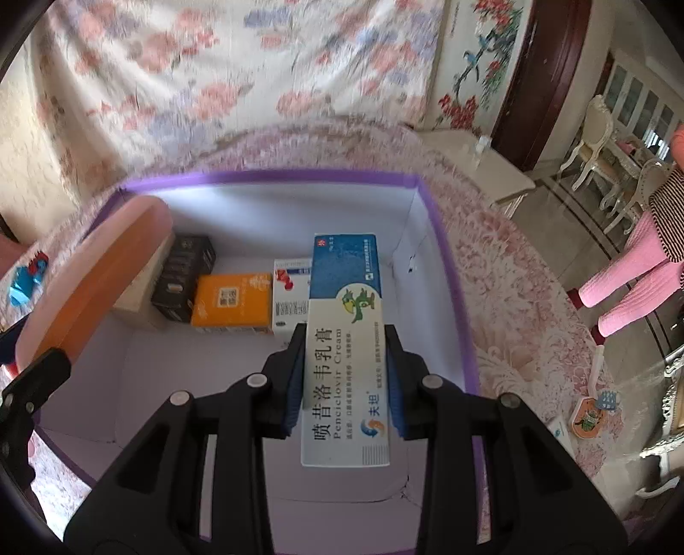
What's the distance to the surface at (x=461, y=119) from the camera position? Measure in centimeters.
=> 104.1 cm
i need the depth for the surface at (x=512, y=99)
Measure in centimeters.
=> 105.1 cm
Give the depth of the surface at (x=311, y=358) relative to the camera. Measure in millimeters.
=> 100 mm
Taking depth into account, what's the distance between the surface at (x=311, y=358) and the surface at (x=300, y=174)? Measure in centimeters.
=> 14.1 cm
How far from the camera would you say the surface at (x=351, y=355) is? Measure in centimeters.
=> 10.1 cm
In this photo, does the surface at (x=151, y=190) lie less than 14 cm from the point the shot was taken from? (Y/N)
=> N
